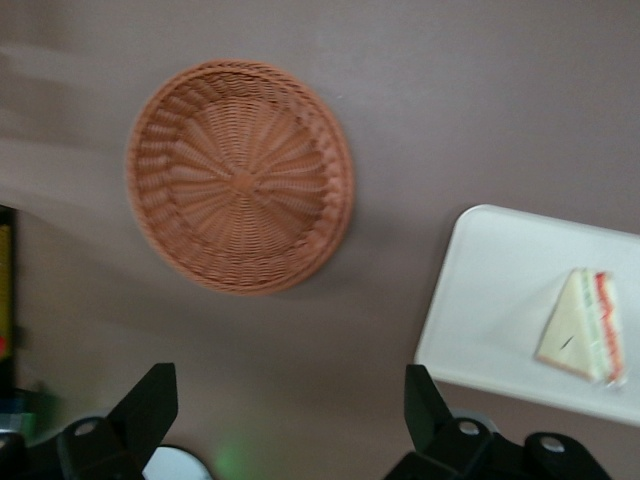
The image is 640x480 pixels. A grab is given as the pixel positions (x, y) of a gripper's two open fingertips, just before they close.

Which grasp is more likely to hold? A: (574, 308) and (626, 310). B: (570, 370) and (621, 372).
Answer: B

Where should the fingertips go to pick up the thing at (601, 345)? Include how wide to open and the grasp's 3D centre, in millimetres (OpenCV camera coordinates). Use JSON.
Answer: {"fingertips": [[579, 354], [626, 359]], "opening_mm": 61, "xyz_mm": [386, 154, 532]}

